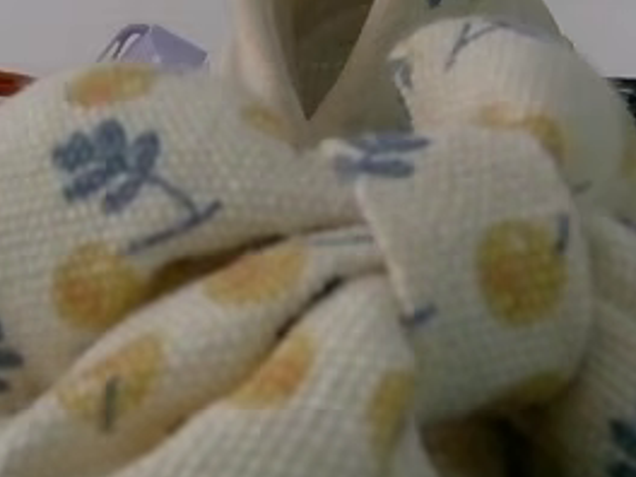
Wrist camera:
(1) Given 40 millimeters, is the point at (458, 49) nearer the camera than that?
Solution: No.
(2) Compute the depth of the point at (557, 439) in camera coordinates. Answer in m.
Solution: 0.067 meters from the camera.
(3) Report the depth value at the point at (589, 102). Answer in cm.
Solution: Looks like 7.2 centimeters.
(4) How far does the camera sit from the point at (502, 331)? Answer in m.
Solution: It's roughly 0.062 meters from the lens.
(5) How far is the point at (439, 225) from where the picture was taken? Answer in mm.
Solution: 62 millimeters from the camera.
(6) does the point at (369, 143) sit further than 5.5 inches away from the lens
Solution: No.
